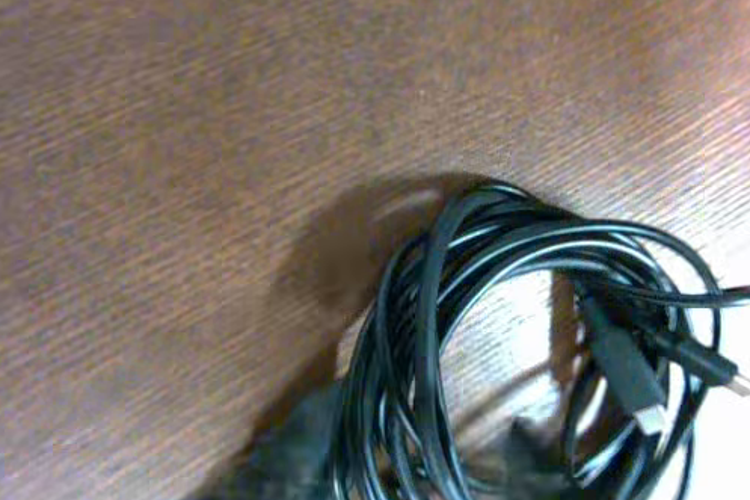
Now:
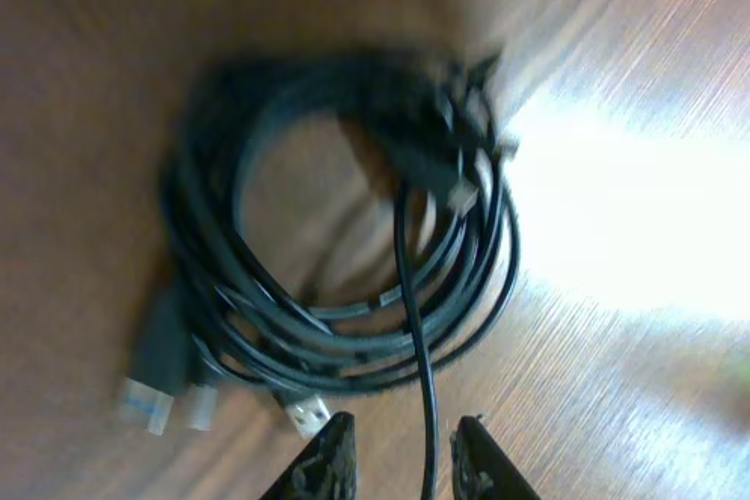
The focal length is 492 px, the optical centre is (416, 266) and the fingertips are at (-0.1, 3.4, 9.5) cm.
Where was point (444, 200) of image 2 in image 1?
[634, 402]
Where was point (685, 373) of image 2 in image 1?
out of view
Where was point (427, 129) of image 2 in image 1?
[641, 320]
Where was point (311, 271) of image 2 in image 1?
[458, 425]
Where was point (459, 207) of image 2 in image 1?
[643, 423]
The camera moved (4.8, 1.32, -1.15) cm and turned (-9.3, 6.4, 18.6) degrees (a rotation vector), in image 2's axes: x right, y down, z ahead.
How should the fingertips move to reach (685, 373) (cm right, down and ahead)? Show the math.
Same point in image 1: out of view, so can't triangulate
Depth ≈ 24.9 cm
Right of the camera ≈ 13.8 cm
Down from the camera ≈ 5.5 cm
From the fingertips = (right, down, depth) − fingertips = (13.8, 5.5, 24.9) − (-0.1, 3.4, 9.5) = (13.9, 2.1, 15.4) cm
Between the fingers? no
